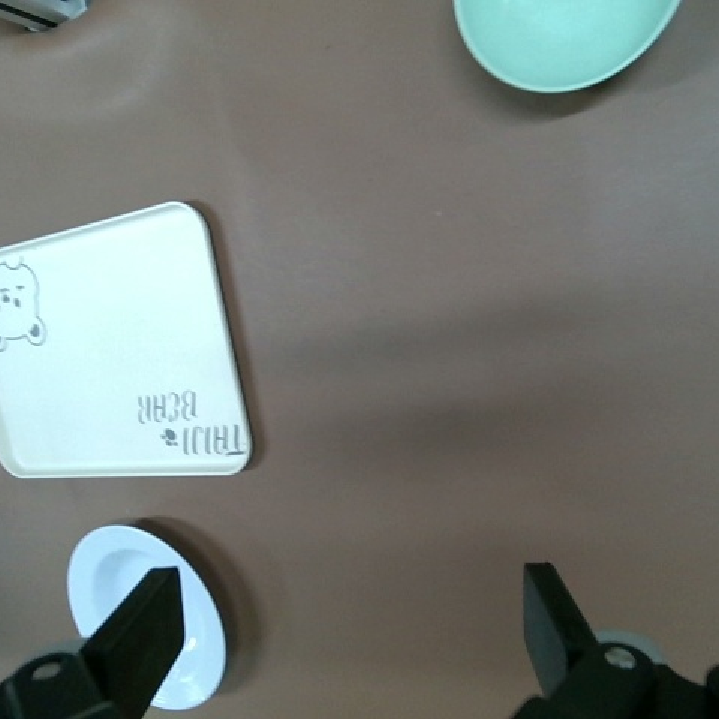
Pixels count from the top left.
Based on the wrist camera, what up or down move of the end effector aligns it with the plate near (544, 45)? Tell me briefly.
Offset is 24.5 centimetres up.

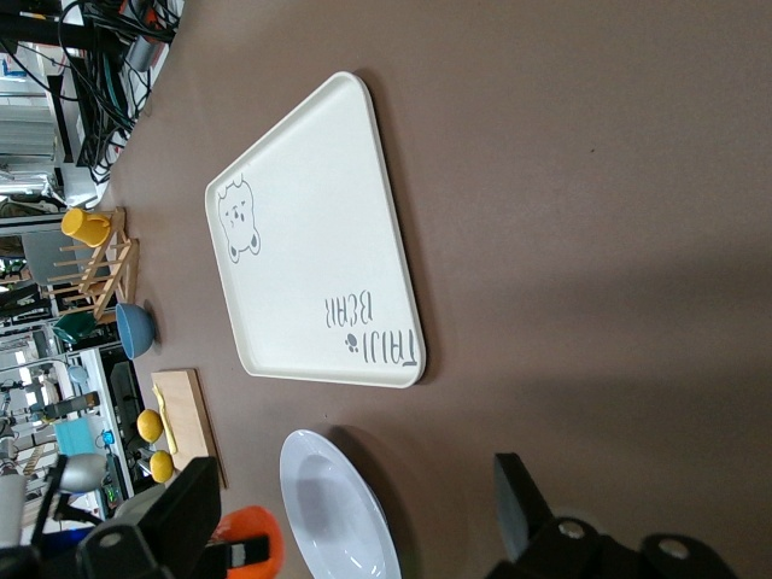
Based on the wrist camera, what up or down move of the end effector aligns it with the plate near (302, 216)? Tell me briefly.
Offset is 9.9 centimetres up.

